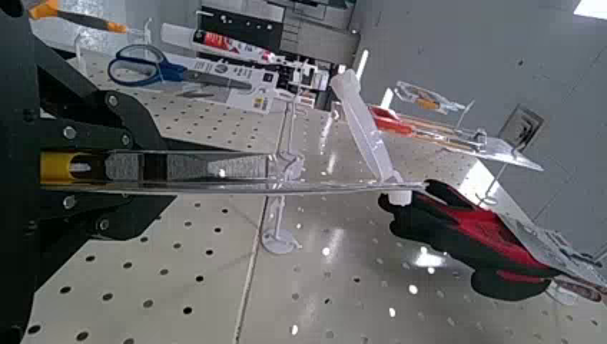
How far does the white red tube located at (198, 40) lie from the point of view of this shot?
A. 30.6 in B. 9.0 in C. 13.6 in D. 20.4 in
D
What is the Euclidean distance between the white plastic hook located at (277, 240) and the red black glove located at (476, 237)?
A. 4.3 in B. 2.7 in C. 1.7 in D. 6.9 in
D
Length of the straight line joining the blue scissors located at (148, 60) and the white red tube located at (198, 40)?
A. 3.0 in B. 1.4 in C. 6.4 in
C
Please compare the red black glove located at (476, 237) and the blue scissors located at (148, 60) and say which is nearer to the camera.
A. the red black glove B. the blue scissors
A
